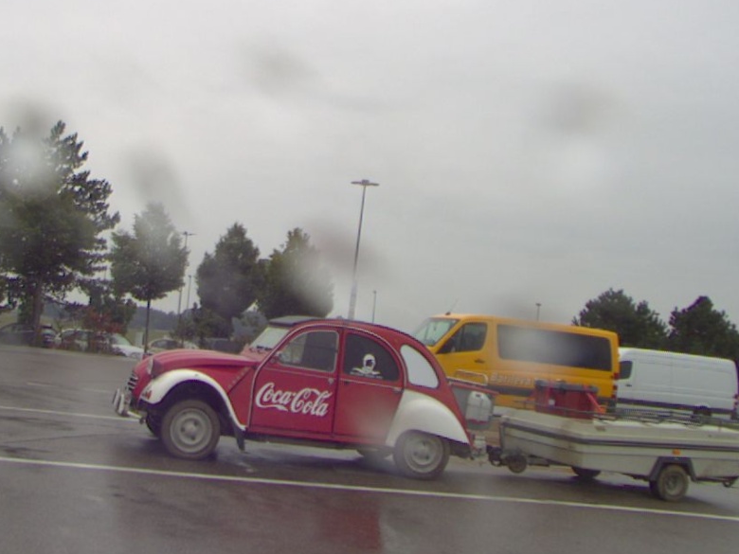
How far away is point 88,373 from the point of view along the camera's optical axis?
57.5 ft

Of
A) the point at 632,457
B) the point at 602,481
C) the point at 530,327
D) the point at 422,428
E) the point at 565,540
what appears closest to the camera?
the point at 565,540

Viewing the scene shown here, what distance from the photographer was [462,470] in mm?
10913

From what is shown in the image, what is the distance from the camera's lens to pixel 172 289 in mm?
32421

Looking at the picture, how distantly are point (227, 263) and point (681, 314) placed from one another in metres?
21.5

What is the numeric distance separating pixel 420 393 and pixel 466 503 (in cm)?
146

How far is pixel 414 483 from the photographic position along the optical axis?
939cm

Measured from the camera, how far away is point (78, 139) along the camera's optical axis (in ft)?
169

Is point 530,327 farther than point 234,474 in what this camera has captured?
Yes

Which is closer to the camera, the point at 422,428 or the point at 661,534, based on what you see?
the point at 661,534

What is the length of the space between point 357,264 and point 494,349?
2805 cm

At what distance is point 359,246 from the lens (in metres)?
50.1

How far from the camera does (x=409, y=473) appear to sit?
379 inches

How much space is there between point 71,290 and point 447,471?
47425 millimetres

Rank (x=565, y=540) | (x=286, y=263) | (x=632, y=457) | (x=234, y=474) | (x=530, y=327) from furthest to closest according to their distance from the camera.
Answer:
(x=286, y=263) > (x=530, y=327) > (x=632, y=457) > (x=234, y=474) > (x=565, y=540)

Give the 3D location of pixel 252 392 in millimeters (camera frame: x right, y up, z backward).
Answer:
(-1157, -1098, -9195)

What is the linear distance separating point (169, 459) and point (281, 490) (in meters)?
1.13

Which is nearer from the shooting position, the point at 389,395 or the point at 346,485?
the point at 346,485

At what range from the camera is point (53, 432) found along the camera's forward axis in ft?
30.2

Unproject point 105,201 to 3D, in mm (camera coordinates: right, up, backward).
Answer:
(-14953, 4192, -51641)

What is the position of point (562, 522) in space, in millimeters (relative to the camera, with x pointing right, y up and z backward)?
(1599, -2022, -8402)

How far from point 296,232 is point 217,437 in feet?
116

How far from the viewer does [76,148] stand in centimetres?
5150
